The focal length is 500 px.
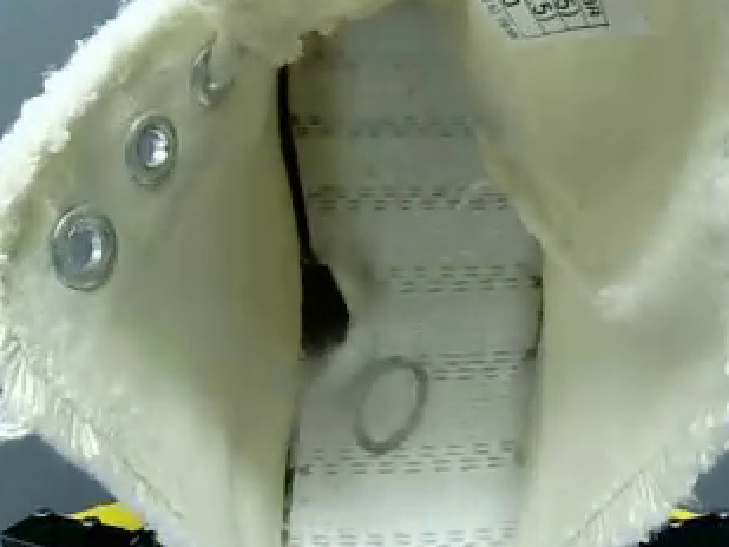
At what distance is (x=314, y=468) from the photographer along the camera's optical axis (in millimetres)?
126

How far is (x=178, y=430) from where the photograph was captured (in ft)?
0.241

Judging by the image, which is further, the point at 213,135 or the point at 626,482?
the point at 213,135

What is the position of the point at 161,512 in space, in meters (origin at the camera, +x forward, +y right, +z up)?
(0.065, -0.031, -0.036)

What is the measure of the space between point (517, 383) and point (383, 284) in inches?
1.88

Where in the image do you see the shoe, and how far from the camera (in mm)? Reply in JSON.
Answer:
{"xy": [411, 300], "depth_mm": 142}

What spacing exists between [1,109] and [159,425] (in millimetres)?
181

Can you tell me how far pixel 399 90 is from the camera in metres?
0.156

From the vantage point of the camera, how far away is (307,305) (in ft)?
0.452

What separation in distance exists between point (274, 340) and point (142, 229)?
5.6cm

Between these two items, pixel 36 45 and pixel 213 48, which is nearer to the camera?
pixel 213 48

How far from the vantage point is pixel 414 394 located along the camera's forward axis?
13.4 cm

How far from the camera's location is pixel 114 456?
2.30 inches

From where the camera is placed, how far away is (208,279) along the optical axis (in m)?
0.085

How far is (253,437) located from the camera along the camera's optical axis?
0.335ft

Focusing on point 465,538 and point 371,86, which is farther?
point 371,86

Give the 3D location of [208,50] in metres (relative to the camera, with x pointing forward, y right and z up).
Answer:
(0.070, -0.024, 0.035)

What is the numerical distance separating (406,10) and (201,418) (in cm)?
14.9
